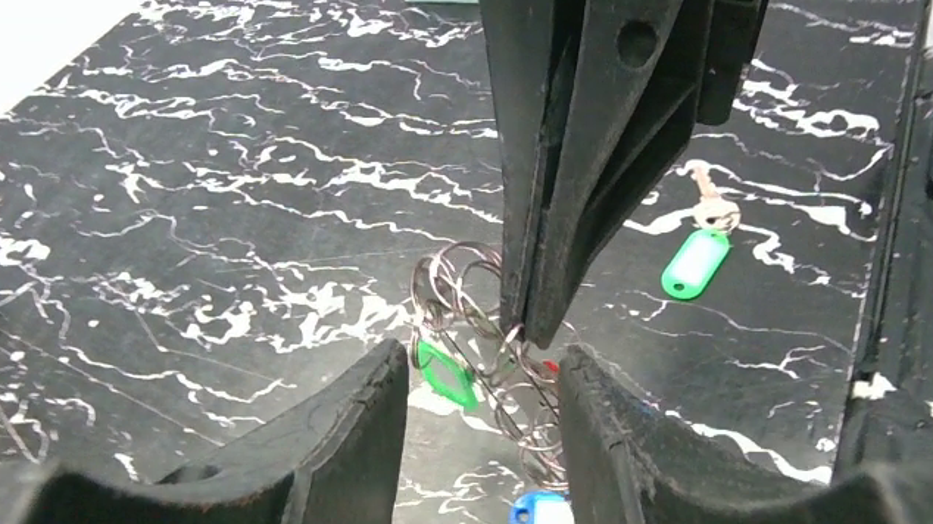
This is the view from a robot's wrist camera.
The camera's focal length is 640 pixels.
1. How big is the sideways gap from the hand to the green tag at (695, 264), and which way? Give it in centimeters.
Best guess: 11.2 centimeters right.
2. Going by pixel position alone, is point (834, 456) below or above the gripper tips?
Point (834, 456) appears below the gripper tips in the frame.
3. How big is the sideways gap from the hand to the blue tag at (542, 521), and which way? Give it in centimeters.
Best guess: 2.5 centimeters right.
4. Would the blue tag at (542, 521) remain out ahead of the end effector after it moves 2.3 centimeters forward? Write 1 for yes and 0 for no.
0
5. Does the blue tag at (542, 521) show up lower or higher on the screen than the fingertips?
In the image, the blue tag at (542, 521) appears lower than the fingertips.
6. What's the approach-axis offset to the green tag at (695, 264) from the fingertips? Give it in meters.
0.141 meters in the pointing direction.
